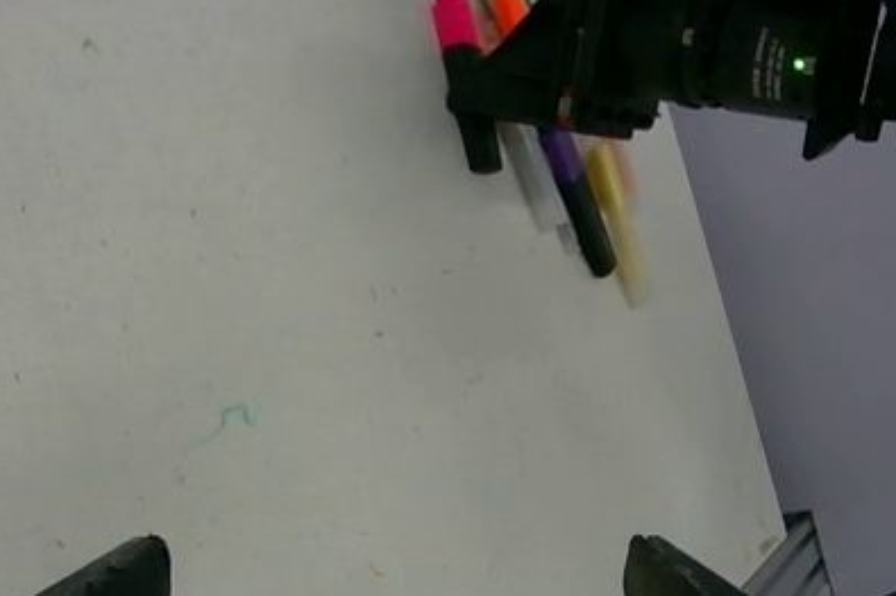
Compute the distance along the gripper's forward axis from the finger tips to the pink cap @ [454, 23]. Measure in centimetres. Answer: 41.4 centimeters.
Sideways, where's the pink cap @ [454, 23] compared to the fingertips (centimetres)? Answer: Right: 1.0 centimeters.
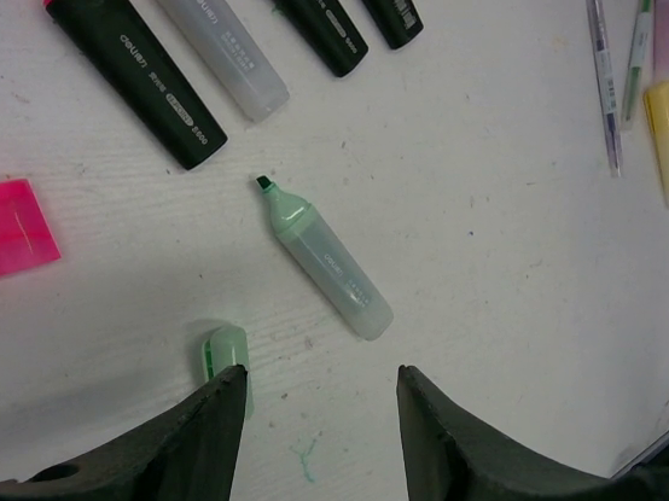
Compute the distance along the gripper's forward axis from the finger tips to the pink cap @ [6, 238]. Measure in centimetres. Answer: 4.1 centimeters.
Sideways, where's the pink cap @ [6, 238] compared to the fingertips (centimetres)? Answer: Left: 11.1 centimeters.
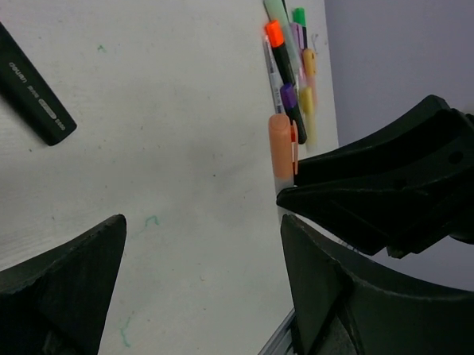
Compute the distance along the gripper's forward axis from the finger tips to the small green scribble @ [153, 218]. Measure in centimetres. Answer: 6.9 centimeters.
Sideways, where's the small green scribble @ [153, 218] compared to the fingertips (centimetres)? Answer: Left: 5.5 centimeters.
